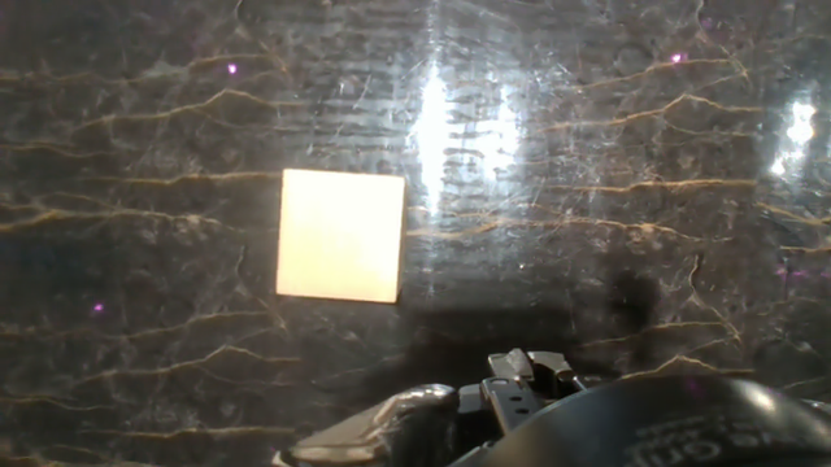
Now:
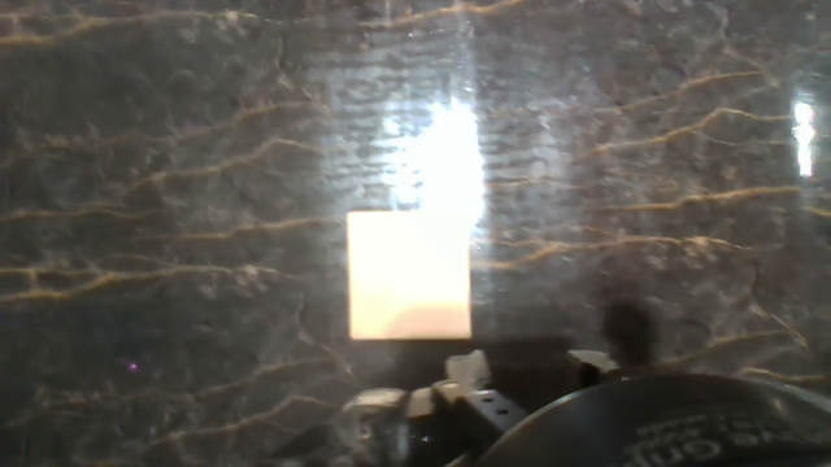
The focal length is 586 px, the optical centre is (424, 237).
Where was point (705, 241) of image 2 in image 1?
[652, 228]
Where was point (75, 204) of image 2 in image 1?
[24, 137]
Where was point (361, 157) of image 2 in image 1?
[314, 115]
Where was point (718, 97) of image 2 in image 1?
[684, 83]
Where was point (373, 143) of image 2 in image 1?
[327, 102]
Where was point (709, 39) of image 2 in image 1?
[682, 22]
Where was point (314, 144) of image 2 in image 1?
[267, 98]
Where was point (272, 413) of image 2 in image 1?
[205, 362]
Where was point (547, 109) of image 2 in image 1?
[507, 82]
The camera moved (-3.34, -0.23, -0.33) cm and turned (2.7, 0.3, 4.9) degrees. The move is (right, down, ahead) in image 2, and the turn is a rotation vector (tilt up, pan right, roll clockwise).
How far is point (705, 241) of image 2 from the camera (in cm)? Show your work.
Same point in image 1: (652, 228)
Lens distortion: small
With the camera's turn undone = (652, 228) rotated by (-2.7, -0.3, -4.9) degrees = (648, 236)
Parallax in x = 648 − 705 = -57 px
Pixels from centre = 648 − 424 = 224 px
Depth = (focal length × move right − pixels from centre × move ahead) / parallax = (586 × (-3.34) − 224 × (-0.33)) / (-57) = (-1957.24 − (-73.92)) / (-57) = -1883.32 / (-57) = 33.0 cm
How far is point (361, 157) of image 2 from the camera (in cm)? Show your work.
Same point in image 1: (314, 115)
Lens distortion: small
With the camera's turn undone = (314, 115) rotated by (-2.7, -0.3, -4.9) degrees = (303, 153)
Parallax in x = 303 − 361 = -58 px
Pixels from centre = 303 − 424 = -121 px
Depth = (focal length × move right − pixels from centre × move ahead) / parallax = (586 × (-3.34) − (-121) × (-0.33)) / (-58) = (-1957.24 − 39.93) / (-58) = -1997.17 / (-58) = 34.4 cm
